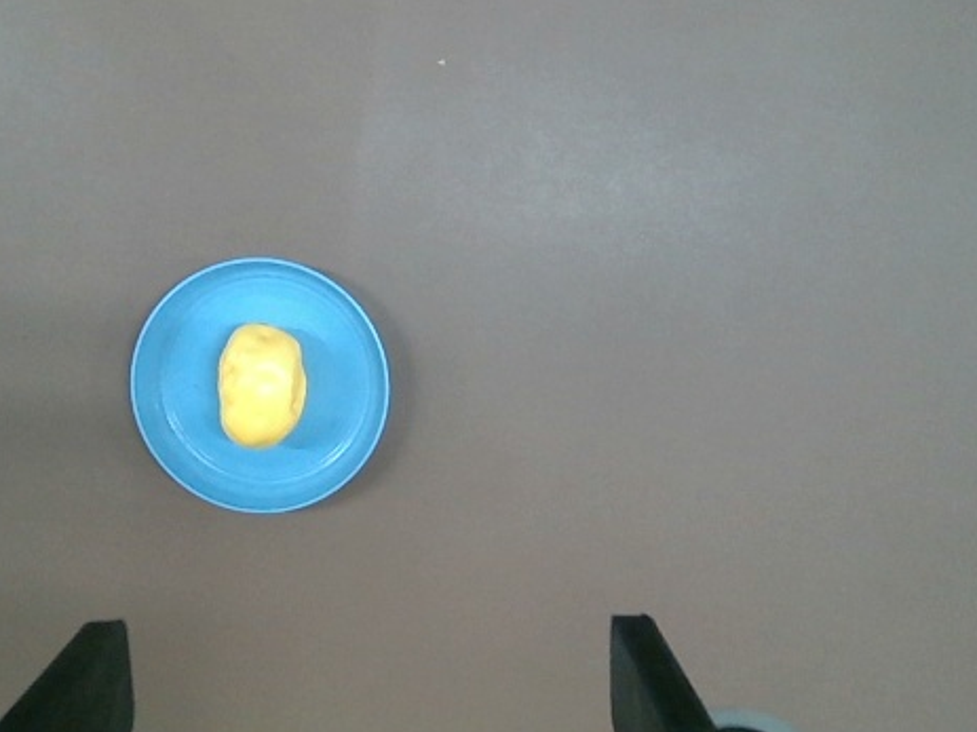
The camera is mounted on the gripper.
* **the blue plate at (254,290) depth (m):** 0.63
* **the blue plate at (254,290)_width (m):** 0.20
